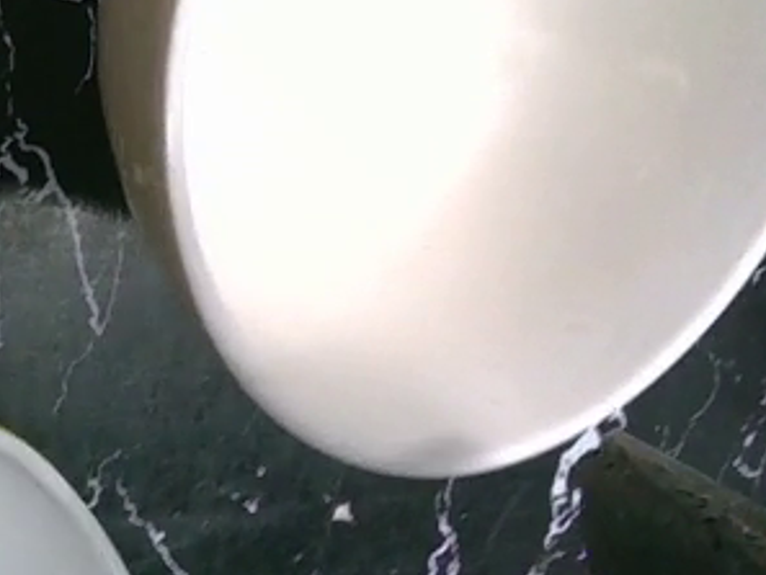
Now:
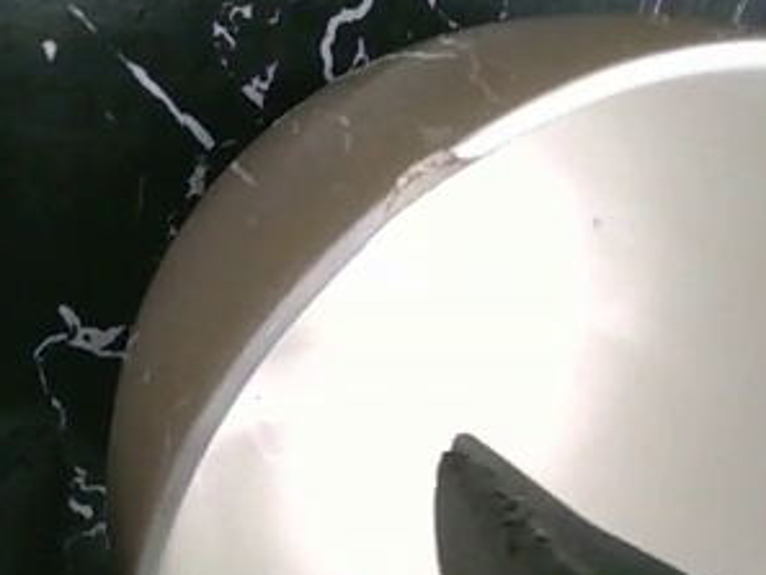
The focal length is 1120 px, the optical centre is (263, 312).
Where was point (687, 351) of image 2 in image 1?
[580, 47]
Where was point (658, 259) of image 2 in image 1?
out of view
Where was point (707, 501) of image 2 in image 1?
[601, 175]
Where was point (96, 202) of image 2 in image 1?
out of view
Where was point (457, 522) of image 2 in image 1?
on the gripper
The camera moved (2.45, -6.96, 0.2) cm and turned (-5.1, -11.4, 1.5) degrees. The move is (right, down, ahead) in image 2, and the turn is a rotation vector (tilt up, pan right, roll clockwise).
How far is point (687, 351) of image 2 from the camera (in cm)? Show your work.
In image 1: (580, 47)
Lens distortion: small
With the camera's turn undone = (580, 47) rotated by (5.1, 11.4, -1.5) degrees = (842, -100)
Parallax in y = -100 - 351 = -451 px
Pixels from centre = -100 - 312 = -412 px
Depth = (focal length · move down - pixels from centre · move ahead) / parallax = (1120 · (-6.96) - (-412) · 0.2) / (-451) = (-7795.2 - (-82.4)) / (-451) = -7712.8 / (-451) = 17.1 cm
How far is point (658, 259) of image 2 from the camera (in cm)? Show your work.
In image 1: out of view, so can't triangulate
Depth by eye ≈ 16.7 cm
